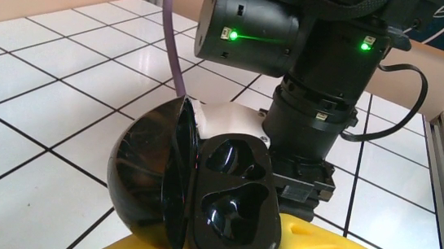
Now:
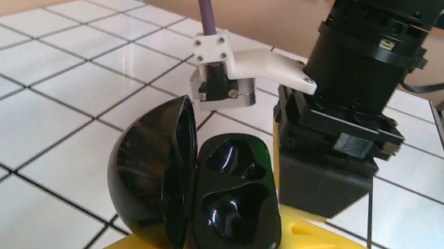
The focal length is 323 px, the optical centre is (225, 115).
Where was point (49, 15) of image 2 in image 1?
[77, 16]
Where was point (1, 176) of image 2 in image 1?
[38, 153]
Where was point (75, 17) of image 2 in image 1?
[100, 19]
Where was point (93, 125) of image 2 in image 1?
[114, 116]
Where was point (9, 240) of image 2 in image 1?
[46, 203]
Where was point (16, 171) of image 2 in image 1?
[51, 149]
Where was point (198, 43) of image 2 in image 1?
moved
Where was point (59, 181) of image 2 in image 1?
[86, 160]
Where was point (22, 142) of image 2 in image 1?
[55, 126]
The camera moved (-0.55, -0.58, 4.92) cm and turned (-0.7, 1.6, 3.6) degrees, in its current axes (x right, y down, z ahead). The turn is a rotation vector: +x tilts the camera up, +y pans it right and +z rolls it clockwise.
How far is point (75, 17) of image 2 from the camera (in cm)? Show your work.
Same point in image 1: (100, 19)
Lens distortion: small
Corrected for the turn = (100, 19) rotated by (0.7, -1.6, -3.6) degrees = (83, 22)
Shift in x = 83 - 75 = 8 px, too small to triangulate
Depth ~ 57.4 cm
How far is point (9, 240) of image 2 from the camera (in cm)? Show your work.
Same point in image 1: (46, 203)
Lens distortion: small
Corrected for the turn = (46, 203) rotated by (0.7, -1.6, -3.6) degrees = (41, 212)
Shift in x = 41 - 9 = 32 px
Pixels from centre = 41 - 225 = -184 px
Depth = (focal length * move right - pixels from centre * move ahead) / shift = (323 * (-0.55) - (-184) * 4.92) / 32 = (-177.65 - (-905.28)) / 32 = 727.63 / 32 = 22.7 cm
